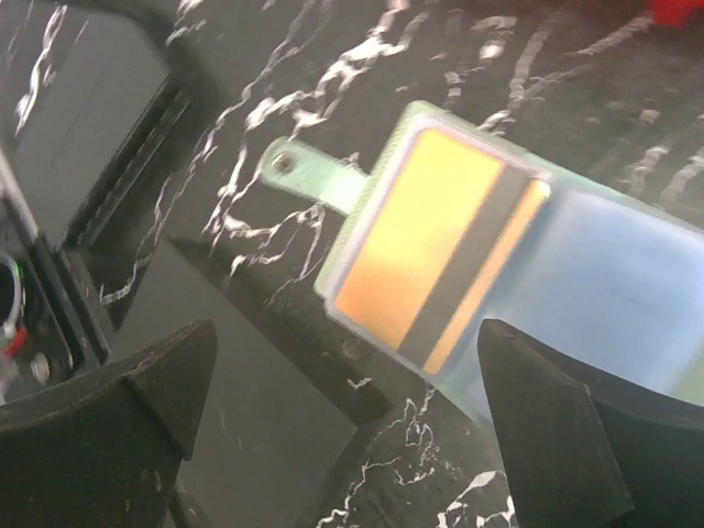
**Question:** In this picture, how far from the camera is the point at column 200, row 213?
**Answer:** About 29.4 centimeters from the camera.

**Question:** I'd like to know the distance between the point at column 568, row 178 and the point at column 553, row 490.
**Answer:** It comes to 12.5 centimeters.

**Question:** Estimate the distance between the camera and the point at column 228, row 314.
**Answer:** 24.3 centimeters, roughly.

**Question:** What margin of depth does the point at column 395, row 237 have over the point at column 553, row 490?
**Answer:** The point at column 395, row 237 is farther by 11.5 centimeters.

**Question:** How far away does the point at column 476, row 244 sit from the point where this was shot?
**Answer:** Estimated at 18.9 centimeters.

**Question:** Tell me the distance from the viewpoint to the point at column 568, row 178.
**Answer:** Close to 17.9 centimeters.

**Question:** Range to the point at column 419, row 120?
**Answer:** About 20.1 centimeters from the camera.

